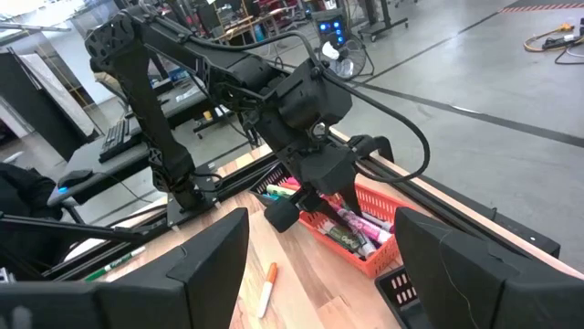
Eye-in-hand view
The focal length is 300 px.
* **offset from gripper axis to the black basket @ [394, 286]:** right 4.2 in and down 7.8 in
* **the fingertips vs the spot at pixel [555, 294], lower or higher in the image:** higher
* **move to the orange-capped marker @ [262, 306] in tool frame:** left 2.2 in, down 11.1 in and forward 9.0 in
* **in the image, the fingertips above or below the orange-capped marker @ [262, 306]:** above
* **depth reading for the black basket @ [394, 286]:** 13.5 in
